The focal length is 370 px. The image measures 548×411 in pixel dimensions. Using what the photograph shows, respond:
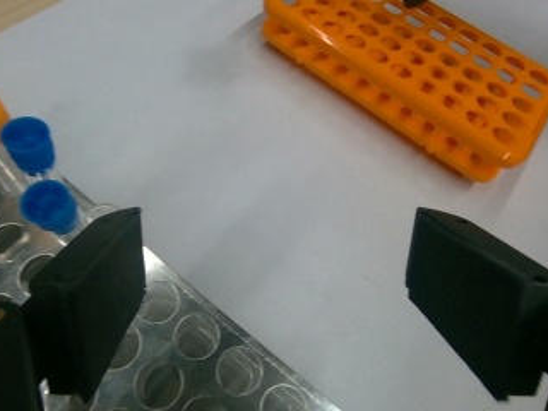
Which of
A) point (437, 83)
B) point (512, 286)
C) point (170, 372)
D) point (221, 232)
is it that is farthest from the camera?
point (437, 83)

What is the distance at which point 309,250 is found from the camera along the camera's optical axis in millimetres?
267

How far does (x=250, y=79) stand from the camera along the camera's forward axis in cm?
33.4

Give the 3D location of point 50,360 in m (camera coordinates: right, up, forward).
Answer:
(-0.040, -0.028, 0.064)

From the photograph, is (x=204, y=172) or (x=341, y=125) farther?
(x=341, y=125)

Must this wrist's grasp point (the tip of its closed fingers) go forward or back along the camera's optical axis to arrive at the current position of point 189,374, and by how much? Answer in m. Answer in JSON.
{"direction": "forward", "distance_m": 0.036}

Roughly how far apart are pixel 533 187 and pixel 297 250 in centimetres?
22.4

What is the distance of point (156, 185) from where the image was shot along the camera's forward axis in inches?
10.50

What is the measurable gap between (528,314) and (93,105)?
307 millimetres

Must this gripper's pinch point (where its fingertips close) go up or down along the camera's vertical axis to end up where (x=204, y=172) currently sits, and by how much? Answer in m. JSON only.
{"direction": "up", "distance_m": 0.033}

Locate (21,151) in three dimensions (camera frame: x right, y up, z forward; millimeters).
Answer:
(-89, 19, 124)

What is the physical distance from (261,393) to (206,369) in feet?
0.080

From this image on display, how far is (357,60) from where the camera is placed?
303 mm

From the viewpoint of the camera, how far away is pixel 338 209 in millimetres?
288

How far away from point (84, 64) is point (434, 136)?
0.299 meters

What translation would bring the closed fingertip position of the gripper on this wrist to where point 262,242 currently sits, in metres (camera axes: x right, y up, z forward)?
(-0.008, -0.018, 0.149)

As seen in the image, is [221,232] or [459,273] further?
[221,232]

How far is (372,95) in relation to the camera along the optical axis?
0.321 meters

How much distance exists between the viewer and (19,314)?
0.197 feet

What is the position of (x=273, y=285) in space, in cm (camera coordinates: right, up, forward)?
(-0.1, -5.3, 25.0)

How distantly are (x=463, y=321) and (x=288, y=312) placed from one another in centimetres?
16.9

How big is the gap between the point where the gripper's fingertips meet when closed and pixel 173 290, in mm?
75

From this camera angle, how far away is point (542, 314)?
0.070 meters

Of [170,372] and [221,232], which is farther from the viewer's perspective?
[221,232]

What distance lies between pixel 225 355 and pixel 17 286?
0.095 m

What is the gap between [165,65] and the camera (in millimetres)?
322

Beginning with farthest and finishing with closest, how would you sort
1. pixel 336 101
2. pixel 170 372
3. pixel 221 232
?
1. pixel 336 101
2. pixel 221 232
3. pixel 170 372
